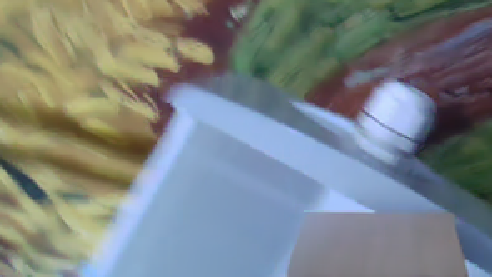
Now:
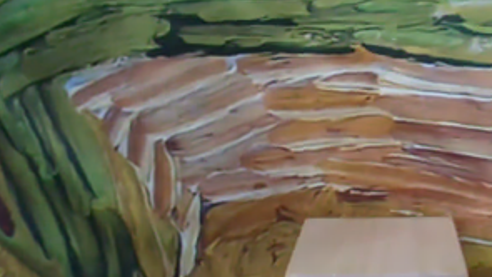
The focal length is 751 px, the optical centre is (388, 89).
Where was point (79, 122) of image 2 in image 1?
hidden
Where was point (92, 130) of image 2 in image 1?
hidden
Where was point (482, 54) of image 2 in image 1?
out of view
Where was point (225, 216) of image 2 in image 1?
out of view
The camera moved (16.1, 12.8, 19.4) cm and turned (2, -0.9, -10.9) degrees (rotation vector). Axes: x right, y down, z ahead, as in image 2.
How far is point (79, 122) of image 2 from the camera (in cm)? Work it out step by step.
Same point in image 1: hidden, so can't triangulate
Depth by eye ≈ 29.5 cm
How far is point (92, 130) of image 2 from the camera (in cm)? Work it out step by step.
Same point in image 1: hidden, so can't triangulate
Depth by eye ≈ 29.5 cm
